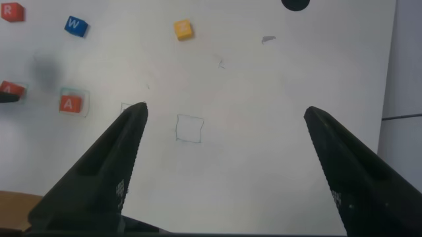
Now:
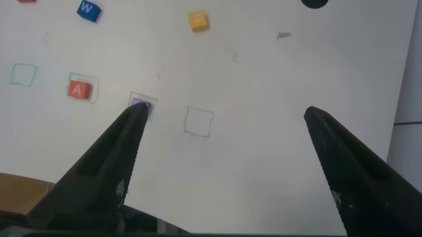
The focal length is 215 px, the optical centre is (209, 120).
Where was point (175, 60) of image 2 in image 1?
[163, 70]
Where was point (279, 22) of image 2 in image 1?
[262, 26]
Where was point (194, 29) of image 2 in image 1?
[179, 38]
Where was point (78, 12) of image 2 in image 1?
[65, 28]
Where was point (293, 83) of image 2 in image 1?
[280, 85]
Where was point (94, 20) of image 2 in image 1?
[82, 35]
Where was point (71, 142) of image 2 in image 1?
[65, 156]
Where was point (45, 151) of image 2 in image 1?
[40, 166]
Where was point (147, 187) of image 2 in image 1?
[142, 196]
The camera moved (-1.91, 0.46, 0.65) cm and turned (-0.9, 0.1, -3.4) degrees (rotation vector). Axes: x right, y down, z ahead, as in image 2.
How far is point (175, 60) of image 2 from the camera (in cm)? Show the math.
In image 1: (163, 70)
Lens distortion: small
With the camera's turn undone = (163, 70) rotated by (0.9, -0.1, 3.4) degrees = (166, 64)
Shift in x = 166 − 175 = -9 px, too small to triangulate
Depth by eye ≈ 40.7 cm
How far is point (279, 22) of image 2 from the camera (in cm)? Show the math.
In image 1: (262, 26)
Lens distortion: small
With the camera's turn undone = (262, 26) rotated by (0.9, -0.1, 3.4) degrees = (268, 25)
Shift in x = 268 − 279 = -11 px
Pixels from centre = 268 − 209 = 59 px
Depth = (focal length × move right − pixels from centre × move ahead) ÷ shift = (215 × (-1.91) − 59 × 0.65) ÷ (-11) = (-410.65 − 38.35) ÷ (-11) = -449 ÷ (-11) = 40.8 cm
